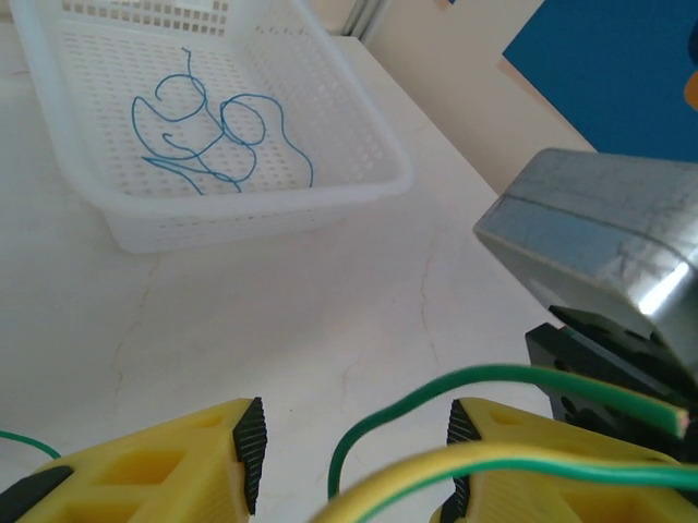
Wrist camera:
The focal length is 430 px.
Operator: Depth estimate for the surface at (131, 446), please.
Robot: 0.071 m
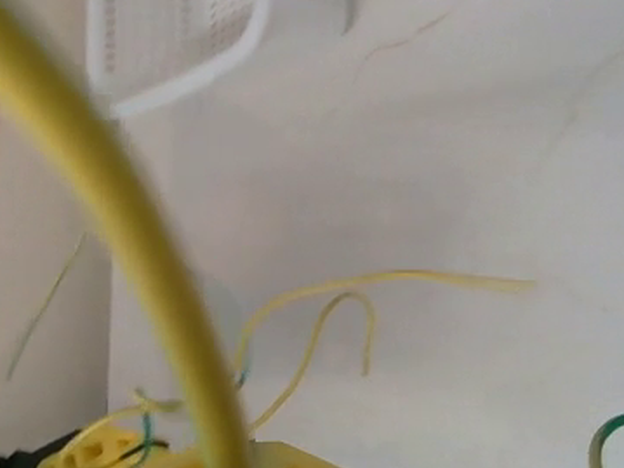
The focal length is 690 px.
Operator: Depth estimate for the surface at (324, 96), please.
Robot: 0.504 m
